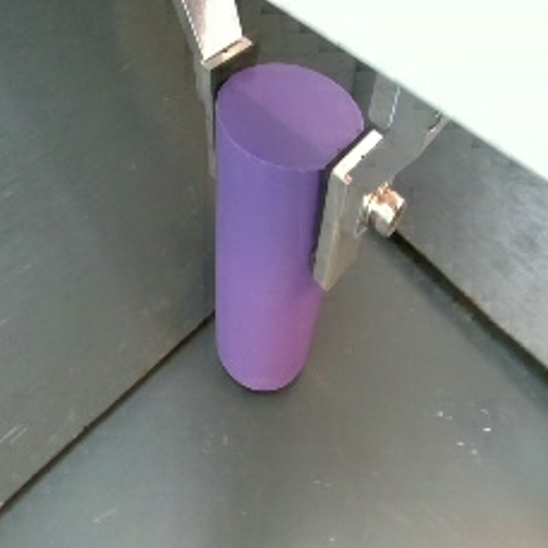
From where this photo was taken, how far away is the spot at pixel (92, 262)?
0.167 m
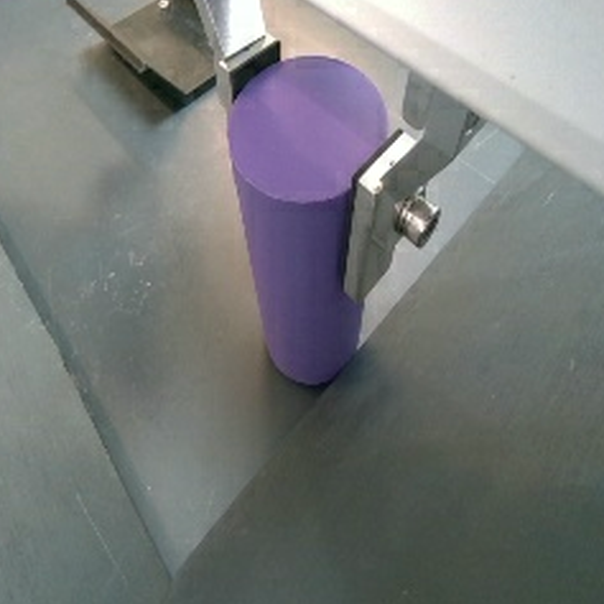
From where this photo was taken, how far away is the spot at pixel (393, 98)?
0.304 m
